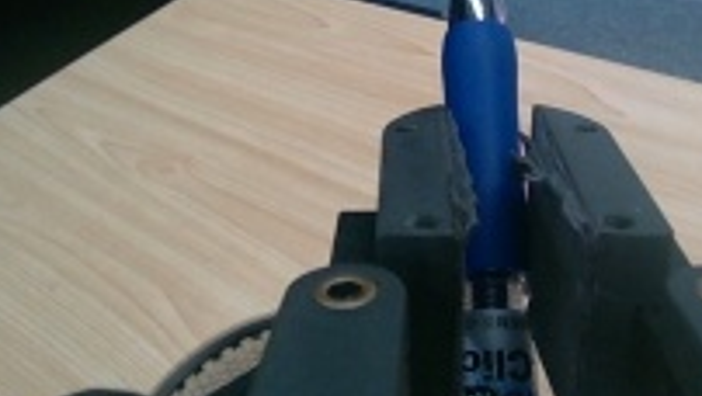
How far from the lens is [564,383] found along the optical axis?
84 millimetres

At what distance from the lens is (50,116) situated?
1.711ft

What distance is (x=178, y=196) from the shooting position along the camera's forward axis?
1.417ft

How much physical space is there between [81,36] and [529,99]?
799mm

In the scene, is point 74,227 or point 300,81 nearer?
point 74,227

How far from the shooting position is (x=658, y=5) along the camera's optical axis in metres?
1.598

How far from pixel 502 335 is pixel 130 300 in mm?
314

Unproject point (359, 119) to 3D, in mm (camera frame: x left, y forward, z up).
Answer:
(-6, 452, 47)

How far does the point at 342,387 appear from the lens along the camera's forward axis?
0.197ft

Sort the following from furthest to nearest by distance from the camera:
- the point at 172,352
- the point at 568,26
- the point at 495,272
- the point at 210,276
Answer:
1. the point at 568,26
2. the point at 210,276
3. the point at 172,352
4. the point at 495,272

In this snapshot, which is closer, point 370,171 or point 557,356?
point 557,356

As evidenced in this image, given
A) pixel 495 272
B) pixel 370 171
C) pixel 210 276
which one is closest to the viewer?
pixel 495 272

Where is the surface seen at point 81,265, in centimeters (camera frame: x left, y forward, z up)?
(13.6, 40.7, -3.4)

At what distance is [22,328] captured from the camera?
1.256ft

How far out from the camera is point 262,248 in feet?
1.280

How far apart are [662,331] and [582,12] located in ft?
5.558

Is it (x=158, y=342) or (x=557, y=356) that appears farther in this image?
(x=158, y=342)

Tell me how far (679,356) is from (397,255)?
0.028m

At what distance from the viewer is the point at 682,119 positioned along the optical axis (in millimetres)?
398

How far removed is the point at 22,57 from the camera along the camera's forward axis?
993 millimetres

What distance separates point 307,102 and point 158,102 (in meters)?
0.104

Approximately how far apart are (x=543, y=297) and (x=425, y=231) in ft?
0.074

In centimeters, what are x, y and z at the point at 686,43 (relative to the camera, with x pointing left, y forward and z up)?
(-69.1, 147.4, 31.7)
